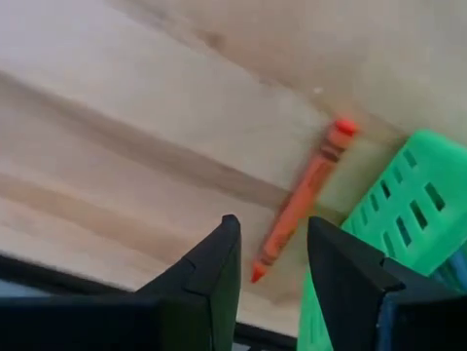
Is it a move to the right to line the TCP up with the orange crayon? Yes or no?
yes

